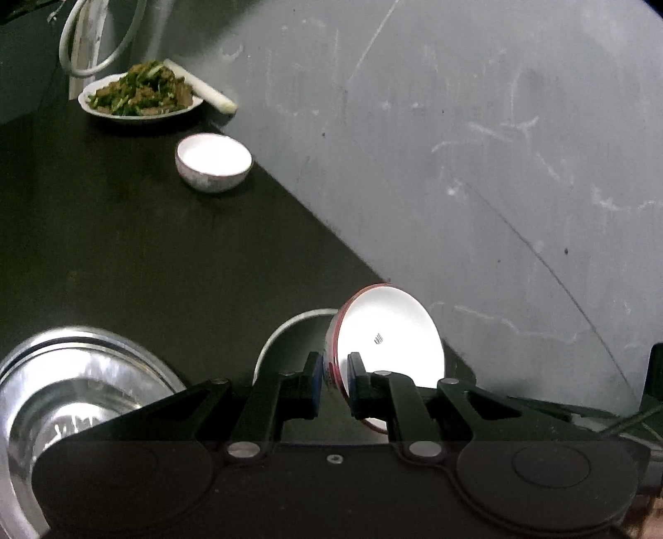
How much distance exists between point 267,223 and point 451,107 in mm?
216

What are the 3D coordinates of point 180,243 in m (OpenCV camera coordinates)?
(-0.142, -0.037, 0.250)

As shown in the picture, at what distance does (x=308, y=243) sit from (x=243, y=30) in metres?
0.309

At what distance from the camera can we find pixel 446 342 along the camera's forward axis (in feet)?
1.092

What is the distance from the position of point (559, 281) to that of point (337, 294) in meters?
0.219

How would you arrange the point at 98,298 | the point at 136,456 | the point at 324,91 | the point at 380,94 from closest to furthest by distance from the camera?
1. the point at 136,456
2. the point at 98,298
3. the point at 380,94
4. the point at 324,91

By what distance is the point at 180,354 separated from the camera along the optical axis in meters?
0.198

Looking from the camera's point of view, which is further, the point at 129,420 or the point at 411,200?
the point at 411,200

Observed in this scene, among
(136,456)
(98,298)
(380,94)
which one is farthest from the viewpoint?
(380,94)

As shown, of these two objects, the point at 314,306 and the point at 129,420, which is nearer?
the point at 129,420

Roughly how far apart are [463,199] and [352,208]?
123 millimetres

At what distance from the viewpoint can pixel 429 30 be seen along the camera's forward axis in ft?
0.658

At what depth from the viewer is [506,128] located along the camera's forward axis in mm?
212

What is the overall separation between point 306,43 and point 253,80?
0.095 m

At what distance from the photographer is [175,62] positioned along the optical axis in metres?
0.380

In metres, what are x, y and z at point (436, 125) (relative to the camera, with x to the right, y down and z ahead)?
(0.088, -0.144, 0.246)

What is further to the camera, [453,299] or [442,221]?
[453,299]

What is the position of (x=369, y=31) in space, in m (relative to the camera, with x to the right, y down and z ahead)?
(0.030, -0.248, 0.227)

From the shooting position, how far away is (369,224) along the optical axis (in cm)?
33.3

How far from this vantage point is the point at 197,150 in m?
0.295

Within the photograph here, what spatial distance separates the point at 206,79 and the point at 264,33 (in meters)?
0.135

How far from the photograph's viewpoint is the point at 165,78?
0.299m

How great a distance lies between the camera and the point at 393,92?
0.822ft
